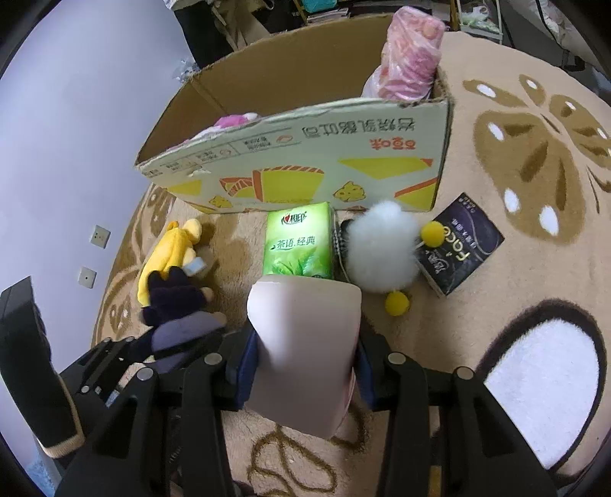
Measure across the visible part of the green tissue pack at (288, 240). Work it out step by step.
Physical size: about 5.2 cm
Edges: (264, 240), (332, 240)
Apparent size = 332 - 264 = 68 px
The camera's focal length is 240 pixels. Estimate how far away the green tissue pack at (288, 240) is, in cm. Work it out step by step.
Distance from the camera = focal length * physical size / apparent size = 240 * 5.2 / 68 = 18.4 cm
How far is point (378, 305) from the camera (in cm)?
16.1
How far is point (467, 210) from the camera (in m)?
0.135
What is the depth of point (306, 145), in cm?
12.4
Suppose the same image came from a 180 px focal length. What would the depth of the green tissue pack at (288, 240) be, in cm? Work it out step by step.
Distance from the camera = focal length * physical size / apparent size = 180 * 5.2 / 68 = 13.8 cm
